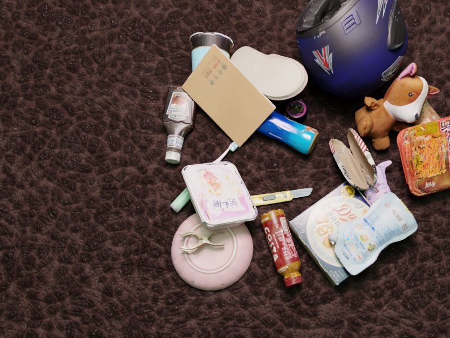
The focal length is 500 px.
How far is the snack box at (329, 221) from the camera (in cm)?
114.5
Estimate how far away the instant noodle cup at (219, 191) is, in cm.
113.6
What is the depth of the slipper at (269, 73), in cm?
120.6
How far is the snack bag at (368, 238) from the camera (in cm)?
110.1
